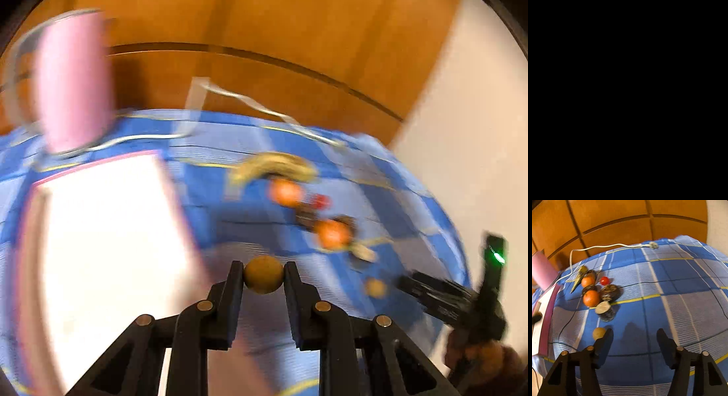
Operator: distance from camera to the blue checked cloth at (666, 275) in inches? Number only.
Robot: 9
Operator: What's the camera-distance offset of the little red tomato at (604, 280) beyond the surface at (649, 373) in inches? Number only.
Robot: 6
Operator: So which is further, the surface at (652, 366) or the surface at (661, 275)?
Robot: surface at (661, 275)
